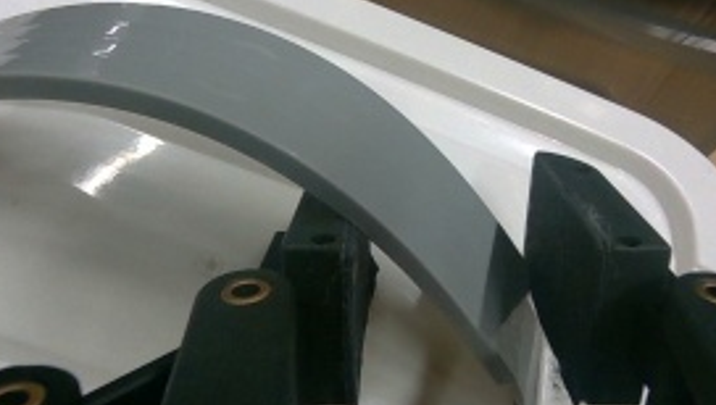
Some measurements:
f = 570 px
* **the surface at (11, 393) depth:** 0.057m.
* **the surface at (617, 327) depth estimate:** 0.073m.
* **estimated depth of the surface at (22, 380):** 0.059m.
